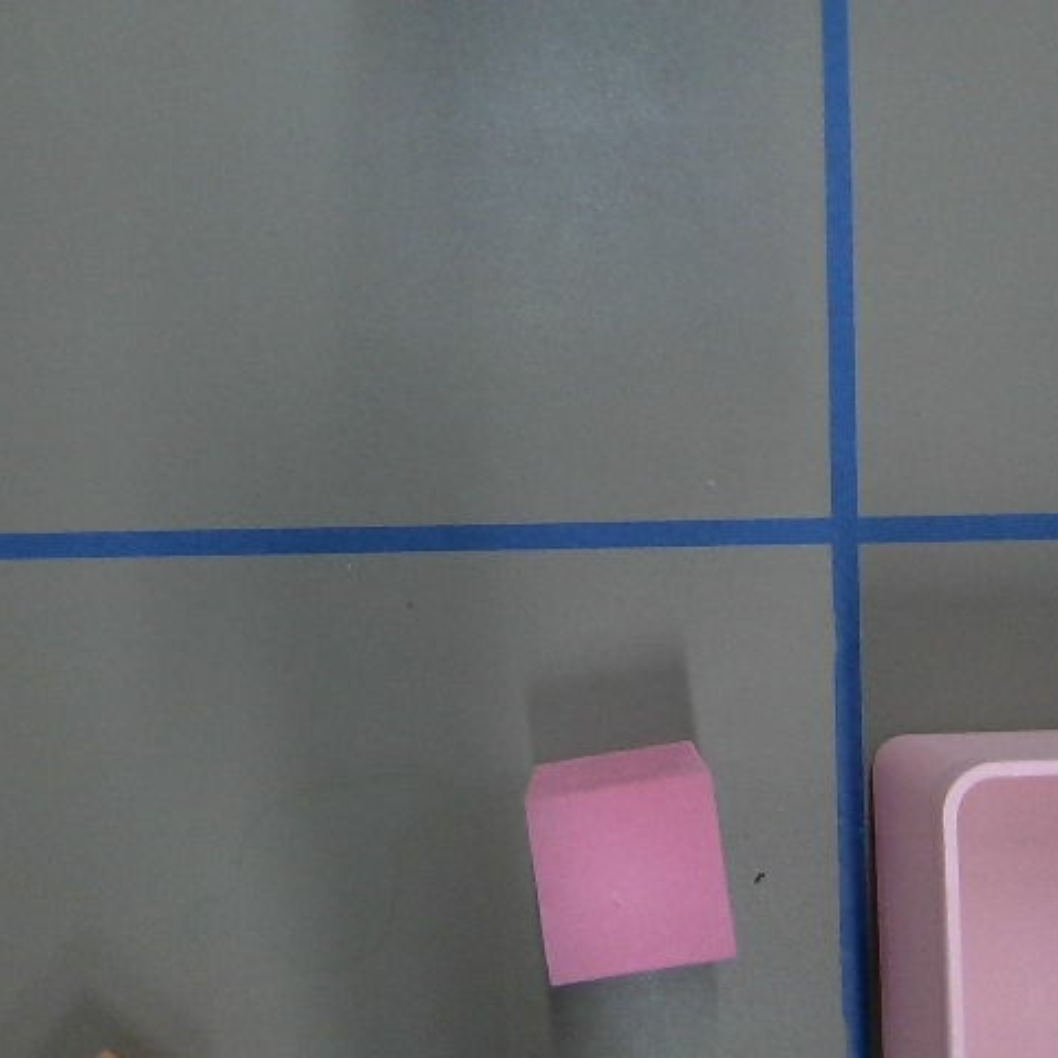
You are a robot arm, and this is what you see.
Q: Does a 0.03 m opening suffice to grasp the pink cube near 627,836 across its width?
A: Nope
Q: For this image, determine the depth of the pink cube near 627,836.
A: 0.317 m
